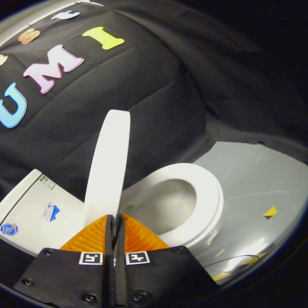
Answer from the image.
Next: the white tank seen at column 30, row 214 or pixel column 37, row 187, which is closer to the camera? Answer: The white tank seen at column 30, row 214
Next: pixel column 16, row 219 or pixel column 226, row 142, which is closer to the camera? Answer: Pixel column 16, row 219
Next: pixel column 31, row 210 or pixel column 7, row 187, which is closer to the camera? Answer: Pixel column 31, row 210
Next: pixel column 194, row 138 or pixel column 49, row 243, which is closer to the camera? Answer: Pixel column 49, row 243
